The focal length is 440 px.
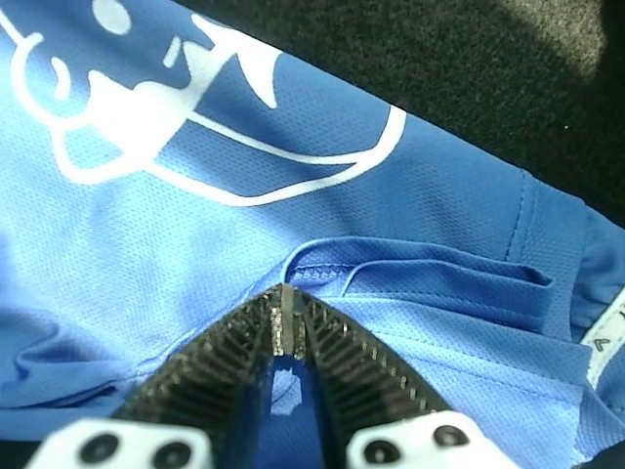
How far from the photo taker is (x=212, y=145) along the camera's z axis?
5.67 inches

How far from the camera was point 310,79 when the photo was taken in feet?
0.451

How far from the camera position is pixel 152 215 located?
14.2 centimetres

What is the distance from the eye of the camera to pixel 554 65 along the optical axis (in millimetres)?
149

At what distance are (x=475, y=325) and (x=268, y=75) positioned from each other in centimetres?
9.9

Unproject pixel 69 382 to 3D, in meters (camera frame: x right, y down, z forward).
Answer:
(-0.074, 0.048, 0.138)

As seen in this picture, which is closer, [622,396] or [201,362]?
[201,362]

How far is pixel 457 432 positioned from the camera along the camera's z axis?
78 millimetres

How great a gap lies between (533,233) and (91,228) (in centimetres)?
13.8

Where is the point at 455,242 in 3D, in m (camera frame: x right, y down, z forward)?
(0.046, 0.005, 0.139)

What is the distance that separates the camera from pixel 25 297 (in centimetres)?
13.9

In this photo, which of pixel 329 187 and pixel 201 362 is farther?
pixel 329 187

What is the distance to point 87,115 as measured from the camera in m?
0.143

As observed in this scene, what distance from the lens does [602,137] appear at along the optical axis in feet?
0.501

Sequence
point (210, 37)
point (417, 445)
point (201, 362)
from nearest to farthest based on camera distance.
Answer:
point (417, 445) < point (201, 362) < point (210, 37)

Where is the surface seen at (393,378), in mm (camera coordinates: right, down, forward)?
(18, 32, 94)

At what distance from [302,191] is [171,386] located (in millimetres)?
74

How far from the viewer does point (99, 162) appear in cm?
14.5

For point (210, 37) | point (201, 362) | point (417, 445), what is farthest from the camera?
point (210, 37)

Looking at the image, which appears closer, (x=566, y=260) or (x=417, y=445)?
(x=417, y=445)

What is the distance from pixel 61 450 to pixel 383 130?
11.3cm

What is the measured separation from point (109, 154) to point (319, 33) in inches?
3.09

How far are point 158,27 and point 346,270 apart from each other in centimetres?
9.4
